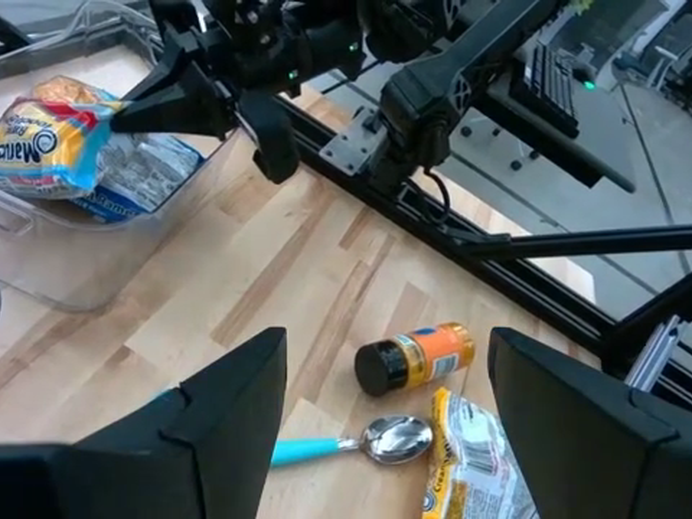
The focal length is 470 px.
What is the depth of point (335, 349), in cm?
41.9
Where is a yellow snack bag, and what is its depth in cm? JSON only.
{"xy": [476, 488], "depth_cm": 33.4}
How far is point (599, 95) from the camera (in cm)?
123.6
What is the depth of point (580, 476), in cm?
7.3
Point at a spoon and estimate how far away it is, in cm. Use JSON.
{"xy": [395, 440], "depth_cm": 36.5}
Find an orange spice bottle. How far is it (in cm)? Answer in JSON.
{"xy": [401, 361], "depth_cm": 38.5}
